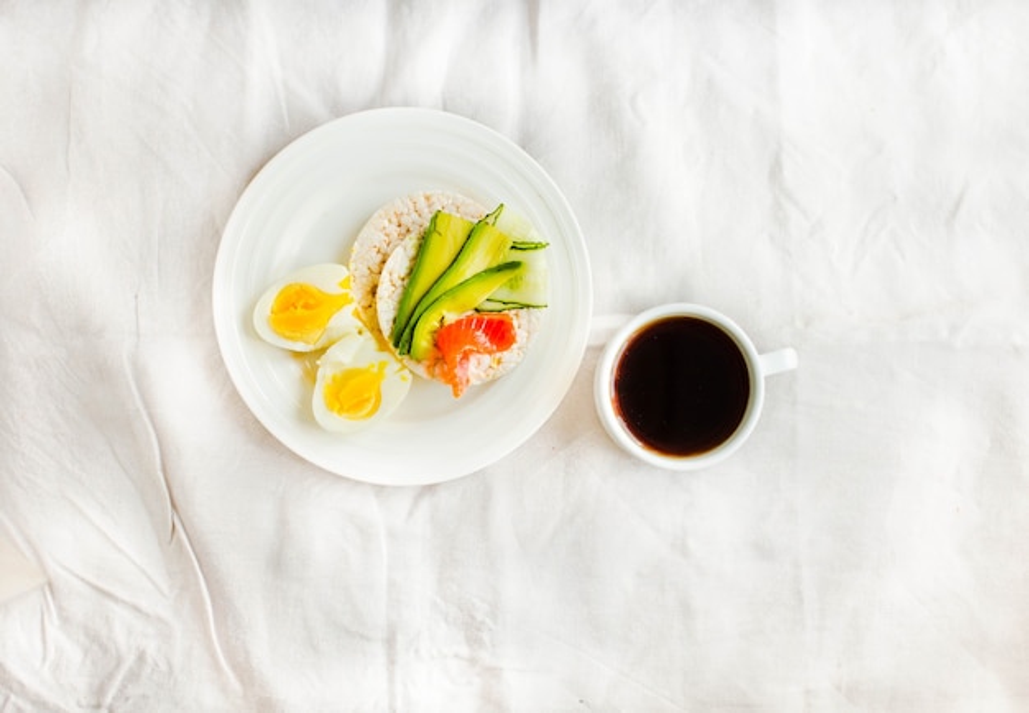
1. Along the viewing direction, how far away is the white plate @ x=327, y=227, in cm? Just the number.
81.6
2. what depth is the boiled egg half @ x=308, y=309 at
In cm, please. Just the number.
79.2
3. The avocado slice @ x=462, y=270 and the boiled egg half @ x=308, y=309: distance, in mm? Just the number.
85
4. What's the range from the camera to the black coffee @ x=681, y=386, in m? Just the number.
0.803
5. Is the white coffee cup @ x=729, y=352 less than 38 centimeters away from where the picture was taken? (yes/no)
no
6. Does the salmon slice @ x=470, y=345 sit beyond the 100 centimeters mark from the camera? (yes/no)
no
